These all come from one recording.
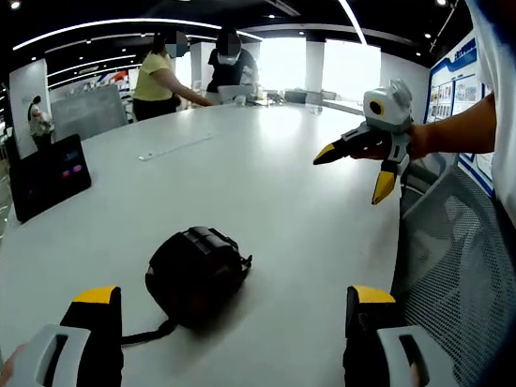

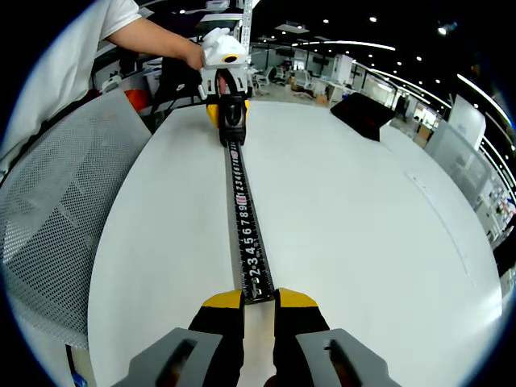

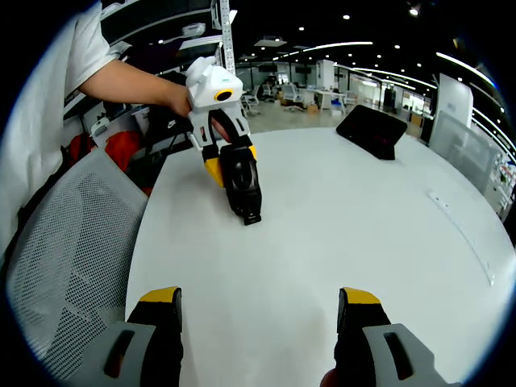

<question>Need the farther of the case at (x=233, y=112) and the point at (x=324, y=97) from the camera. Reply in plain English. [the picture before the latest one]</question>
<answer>Of the case at (x=233, y=112) and the point at (x=324, y=97), the more distant from the viewpoint is the point at (x=324, y=97).</answer>
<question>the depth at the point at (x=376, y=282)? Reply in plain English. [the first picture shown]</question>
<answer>From where the picture was taken, the point at (x=376, y=282) is about 21.1 cm away.</answer>
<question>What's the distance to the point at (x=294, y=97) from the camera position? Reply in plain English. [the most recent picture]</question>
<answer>The camera's distance to the point at (x=294, y=97) comes out to 389.3 cm.</answer>
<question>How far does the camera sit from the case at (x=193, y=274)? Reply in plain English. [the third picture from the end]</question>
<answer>The z-distance from the camera to the case at (x=193, y=274) is 12.5 cm.</answer>
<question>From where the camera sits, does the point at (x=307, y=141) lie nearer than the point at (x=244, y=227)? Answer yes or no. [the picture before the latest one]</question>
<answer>No</answer>
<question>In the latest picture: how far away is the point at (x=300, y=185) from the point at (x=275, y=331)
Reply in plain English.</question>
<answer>The point at (x=275, y=331) and the point at (x=300, y=185) sit about 22.7 cm from each other.</answer>
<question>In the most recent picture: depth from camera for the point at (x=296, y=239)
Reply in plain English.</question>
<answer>The point at (x=296, y=239) is at a depth of 20.3 cm.</answer>
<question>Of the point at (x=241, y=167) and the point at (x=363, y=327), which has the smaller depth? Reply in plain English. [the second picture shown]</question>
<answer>Between the point at (x=241, y=167) and the point at (x=363, y=327), the one closer to the camera is the point at (x=363, y=327).</answer>
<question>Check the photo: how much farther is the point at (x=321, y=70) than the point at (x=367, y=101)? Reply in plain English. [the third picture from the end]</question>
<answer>Along the optical axis, the point at (x=321, y=70) lies beyond the point at (x=367, y=101) by 415.1 cm.</answer>
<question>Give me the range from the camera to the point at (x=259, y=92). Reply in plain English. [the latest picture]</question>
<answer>The distance between the lens and the point at (x=259, y=92) is 456.7 cm.</answer>
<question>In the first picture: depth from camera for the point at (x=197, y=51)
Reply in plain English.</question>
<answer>The distance between the lens and the point at (x=197, y=51) is 477.1 cm.</answer>
